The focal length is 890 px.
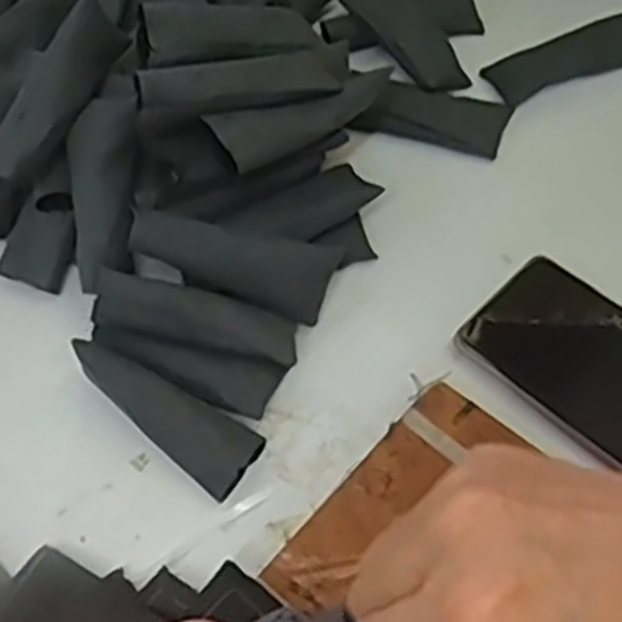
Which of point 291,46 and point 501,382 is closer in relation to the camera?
point 501,382

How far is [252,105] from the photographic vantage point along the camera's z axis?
45.4cm

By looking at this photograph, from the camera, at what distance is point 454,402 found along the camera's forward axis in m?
0.438

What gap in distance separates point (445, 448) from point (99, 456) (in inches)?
6.79

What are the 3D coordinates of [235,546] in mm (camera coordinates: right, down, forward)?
(-35, 110, 416)

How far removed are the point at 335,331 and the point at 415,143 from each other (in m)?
0.139

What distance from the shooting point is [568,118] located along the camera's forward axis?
545 mm

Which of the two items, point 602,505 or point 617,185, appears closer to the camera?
point 602,505

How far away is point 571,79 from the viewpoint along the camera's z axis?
0.563 meters

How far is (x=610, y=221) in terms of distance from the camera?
0.506 meters

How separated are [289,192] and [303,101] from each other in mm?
55

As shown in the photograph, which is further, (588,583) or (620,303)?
(620,303)

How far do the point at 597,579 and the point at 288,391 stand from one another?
0.912 ft

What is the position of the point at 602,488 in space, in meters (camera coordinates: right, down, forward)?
(0.071, 0.044, 0.219)

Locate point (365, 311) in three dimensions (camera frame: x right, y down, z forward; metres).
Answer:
(0.030, 0.000, 0.483)

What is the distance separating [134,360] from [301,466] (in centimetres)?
10.1

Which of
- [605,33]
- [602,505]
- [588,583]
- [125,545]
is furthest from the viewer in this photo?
[605,33]

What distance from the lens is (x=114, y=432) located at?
0.453 meters

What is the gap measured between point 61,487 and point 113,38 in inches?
9.45

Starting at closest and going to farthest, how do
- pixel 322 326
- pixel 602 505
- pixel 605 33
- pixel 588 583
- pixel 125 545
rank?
pixel 588 583
pixel 602 505
pixel 125 545
pixel 322 326
pixel 605 33

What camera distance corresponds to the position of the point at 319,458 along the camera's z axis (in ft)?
1.446

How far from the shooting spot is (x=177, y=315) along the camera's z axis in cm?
44.8

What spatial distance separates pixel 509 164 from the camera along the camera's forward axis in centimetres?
53.1
